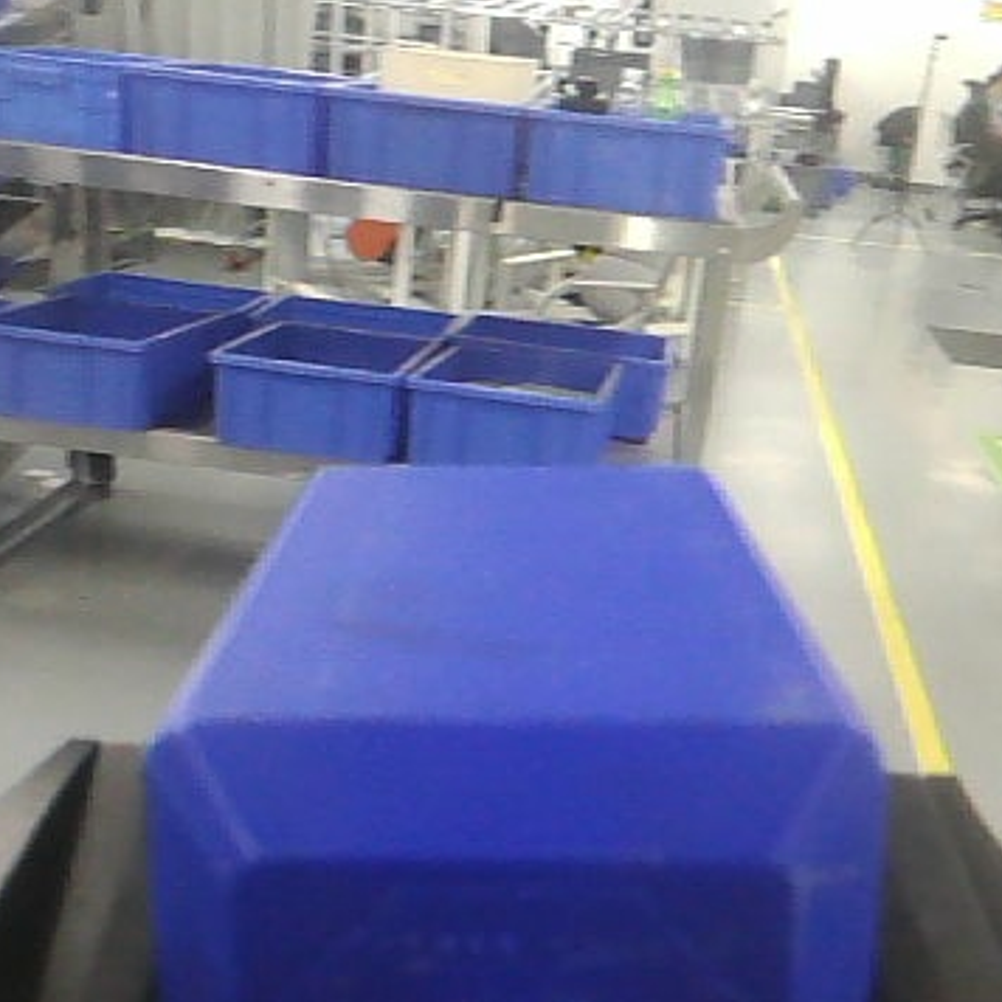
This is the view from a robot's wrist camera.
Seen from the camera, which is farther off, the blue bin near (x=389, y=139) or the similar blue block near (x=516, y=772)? The blue bin.
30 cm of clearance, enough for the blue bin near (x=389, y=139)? Yes.
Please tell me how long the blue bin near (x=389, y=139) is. 33 cm.
